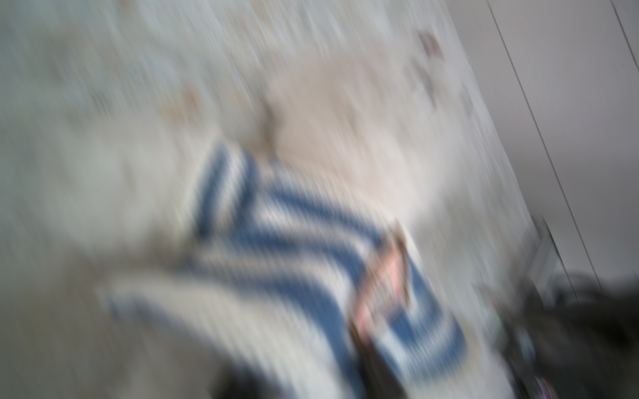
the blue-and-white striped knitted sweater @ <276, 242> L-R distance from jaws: left: 10 millimetres
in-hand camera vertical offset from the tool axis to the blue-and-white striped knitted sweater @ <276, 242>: up: 46 millimetres
